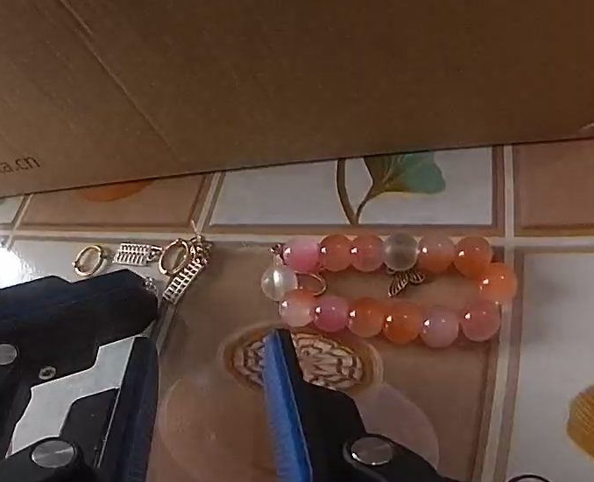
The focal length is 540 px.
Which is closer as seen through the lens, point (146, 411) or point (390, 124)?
point (146, 411)

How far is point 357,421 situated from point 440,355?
0.103 feet

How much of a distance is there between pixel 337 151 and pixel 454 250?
0.046m

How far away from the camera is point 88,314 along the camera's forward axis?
0.123 meters

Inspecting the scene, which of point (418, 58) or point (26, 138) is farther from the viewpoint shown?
point (26, 138)

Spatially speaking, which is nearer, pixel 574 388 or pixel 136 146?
pixel 574 388

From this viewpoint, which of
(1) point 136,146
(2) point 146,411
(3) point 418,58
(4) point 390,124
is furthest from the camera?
(1) point 136,146

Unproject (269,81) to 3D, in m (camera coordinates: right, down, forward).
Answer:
(-0.006, -0.039, 0.129)

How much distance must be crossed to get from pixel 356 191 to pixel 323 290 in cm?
3.1

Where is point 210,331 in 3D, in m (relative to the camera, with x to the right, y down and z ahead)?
(-0.022, 0.023, 0.137)

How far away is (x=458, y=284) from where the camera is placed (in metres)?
0.121

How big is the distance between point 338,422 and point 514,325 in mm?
48

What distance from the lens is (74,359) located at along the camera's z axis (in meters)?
0.119

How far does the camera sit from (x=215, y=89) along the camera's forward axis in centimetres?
13.4

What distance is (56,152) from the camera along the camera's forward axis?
0.168 metres

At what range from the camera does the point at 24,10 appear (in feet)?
0.368

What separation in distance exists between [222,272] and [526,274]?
0.079 meters

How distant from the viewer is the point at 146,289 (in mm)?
138

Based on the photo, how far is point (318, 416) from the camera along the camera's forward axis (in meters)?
0.090

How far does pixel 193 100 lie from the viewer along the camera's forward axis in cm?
13.8

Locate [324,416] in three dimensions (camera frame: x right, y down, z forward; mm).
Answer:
(5, 30, 90)

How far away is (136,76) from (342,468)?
0.107 meters

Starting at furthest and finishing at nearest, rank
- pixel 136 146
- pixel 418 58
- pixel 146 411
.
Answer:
pixel 136 146
pixel 418 58
pixel 146 411
